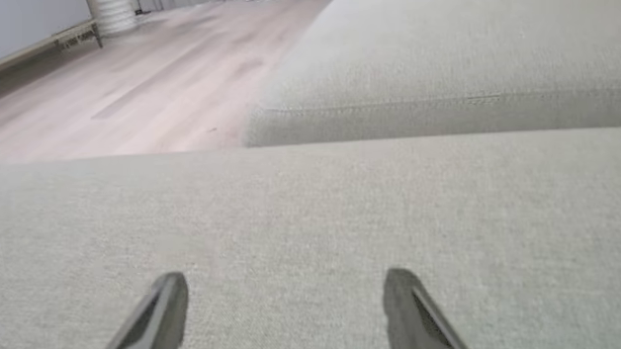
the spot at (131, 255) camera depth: 0.245 metres
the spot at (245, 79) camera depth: 1.909 metres
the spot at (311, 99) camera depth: 0.562 metres
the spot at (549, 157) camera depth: 0.289 metres
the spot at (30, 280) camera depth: 0.238 metres
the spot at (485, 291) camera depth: 0.186 metres
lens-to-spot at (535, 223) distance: 0.223 metres
